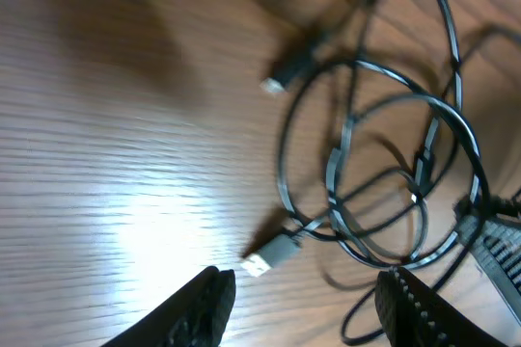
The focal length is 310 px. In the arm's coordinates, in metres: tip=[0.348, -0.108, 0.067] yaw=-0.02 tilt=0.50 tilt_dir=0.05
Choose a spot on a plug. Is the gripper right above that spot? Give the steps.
Plug: pixel (282, 249)
Where the gripper would land: (232, 184)
Offset right in the image ~ 0.023 m
Offset up in the image ~ -0.044 m
Image right, in the arm's axes = (cos(yaw), sin(yaw)) = (cos(-0.02), sin(-0.02)) = (1.000, -0.020)
Image up, in the arm's axes = (-sin(yaw), cos(yaw)) = (0.020, 1.000)
Move = offset right * image right + offset up * image up = 0.023 * (1.000, -0.020) + (-0.044) * (0.020, 1.000) = (0.022, -0.044) m
New position = tip + move = (0.348, -0.108) + (0.022, -0.044) = (0.370, -0.152) m
Distance to move = sqrt(0.022**2 + (-0.044)**2) = 0.049 m
Lined up (within 0.02 m)? 0.049 >= 0.02, so no
